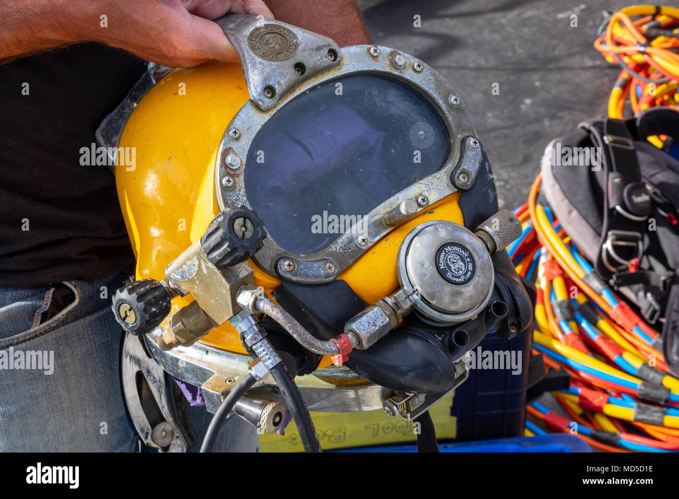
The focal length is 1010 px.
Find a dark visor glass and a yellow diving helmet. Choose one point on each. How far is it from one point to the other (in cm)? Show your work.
Dark visor glass: at (340, 158), depth ≈ 78.1 cm
Yellow diving helmet: at (304, 235), depth ≈ 76.7 cm
Difference in the image plane ≈ 6.5 cm
Depth difference = 78.1 - 76.7 = 1.4 cm
Distance = √(difference in the image plane² + depth difference²) = √(6.5² + 1.4²) = 6.6 cm
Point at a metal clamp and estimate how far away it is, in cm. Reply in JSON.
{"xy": [277, 54], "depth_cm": 77.6}
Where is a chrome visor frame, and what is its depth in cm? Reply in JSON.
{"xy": [373, 218], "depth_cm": 76.9}
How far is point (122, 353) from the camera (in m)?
0.958
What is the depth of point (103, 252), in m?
0.938
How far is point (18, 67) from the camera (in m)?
0.819
